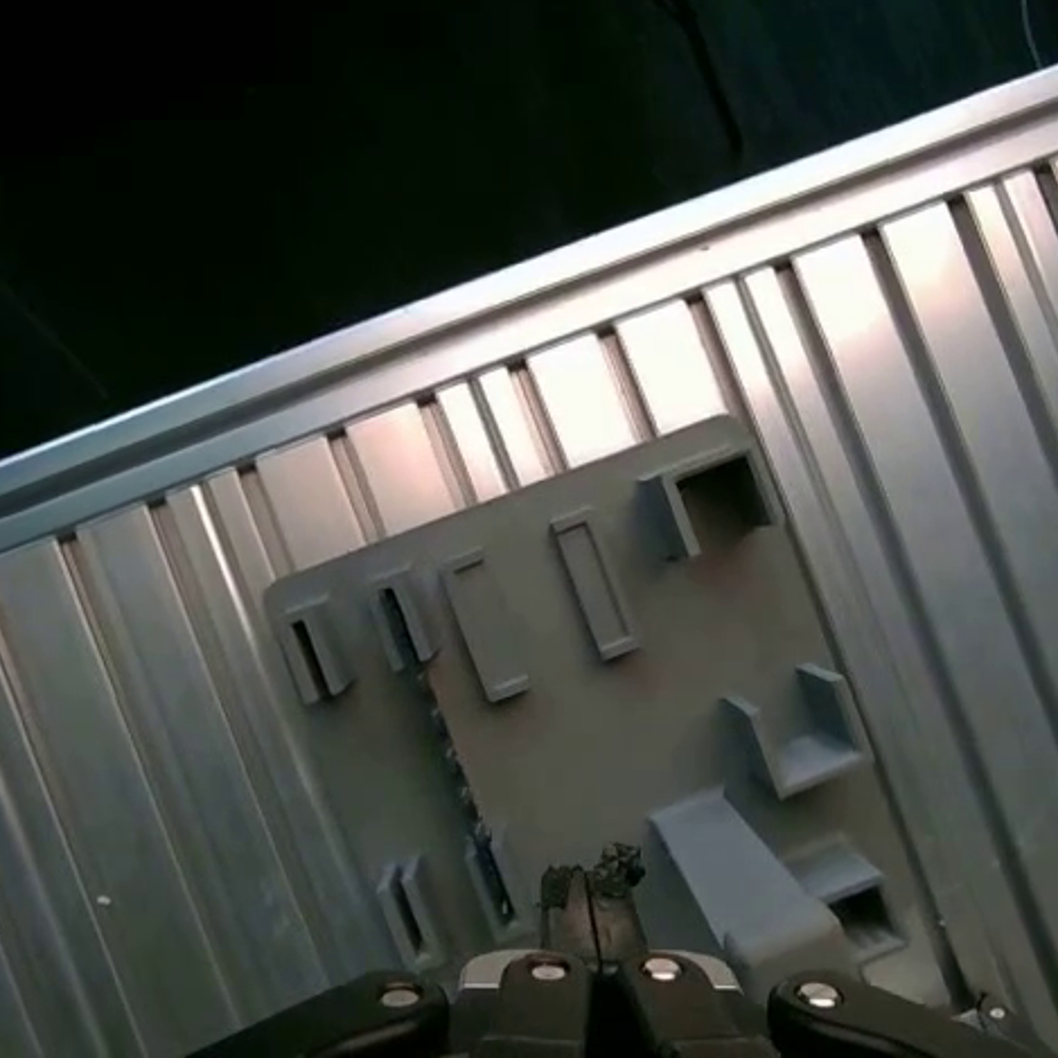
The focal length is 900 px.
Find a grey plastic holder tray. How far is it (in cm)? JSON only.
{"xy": [610, 628], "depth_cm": 35.2}
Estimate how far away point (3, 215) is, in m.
1.18
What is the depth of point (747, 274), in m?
0.37
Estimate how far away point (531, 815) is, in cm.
36.0
